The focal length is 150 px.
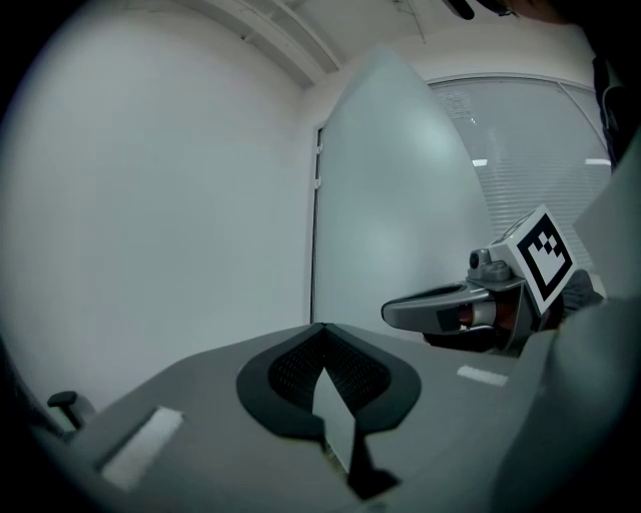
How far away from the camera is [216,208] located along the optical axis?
589 millimetres

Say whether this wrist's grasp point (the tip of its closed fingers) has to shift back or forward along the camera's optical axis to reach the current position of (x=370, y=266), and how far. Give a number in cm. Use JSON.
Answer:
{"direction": "forward", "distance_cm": 59.0}

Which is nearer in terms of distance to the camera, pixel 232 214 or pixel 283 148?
pixel 232 214

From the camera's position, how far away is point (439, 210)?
52.4cm

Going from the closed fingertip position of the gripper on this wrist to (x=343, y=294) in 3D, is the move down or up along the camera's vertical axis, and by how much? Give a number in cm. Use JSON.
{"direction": "down", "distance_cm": 15.1}

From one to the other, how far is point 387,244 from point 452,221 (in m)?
0.297

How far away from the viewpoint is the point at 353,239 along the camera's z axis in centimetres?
76.3

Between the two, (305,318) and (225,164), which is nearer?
(225,164)

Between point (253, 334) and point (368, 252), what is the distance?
0.700m

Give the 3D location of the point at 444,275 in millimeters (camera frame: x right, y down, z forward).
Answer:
(495, 80, 504)

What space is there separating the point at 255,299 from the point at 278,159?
2.821 feet

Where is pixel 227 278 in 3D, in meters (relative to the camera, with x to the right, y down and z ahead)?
(-0.419, 0.104, 0.618)

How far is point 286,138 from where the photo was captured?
0.938 m

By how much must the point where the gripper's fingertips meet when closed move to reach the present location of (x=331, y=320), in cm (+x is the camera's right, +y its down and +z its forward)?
(4.9, 30.6, 68.2)

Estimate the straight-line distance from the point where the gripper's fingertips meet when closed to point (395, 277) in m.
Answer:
0.611

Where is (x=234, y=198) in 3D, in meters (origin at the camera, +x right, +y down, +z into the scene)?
(-0.419, -0.275, 0.657)

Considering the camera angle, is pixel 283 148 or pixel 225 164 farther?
pixel 283 148

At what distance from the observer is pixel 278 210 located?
2.800 ft

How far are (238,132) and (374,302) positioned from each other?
1.160 metres

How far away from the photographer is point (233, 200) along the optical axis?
65.2 centimetres

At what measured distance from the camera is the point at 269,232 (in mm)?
800

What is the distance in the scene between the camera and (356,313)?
716 millimetres

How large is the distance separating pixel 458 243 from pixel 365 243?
41.0 cm

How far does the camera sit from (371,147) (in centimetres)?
72.6

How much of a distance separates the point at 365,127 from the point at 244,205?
85.7cm
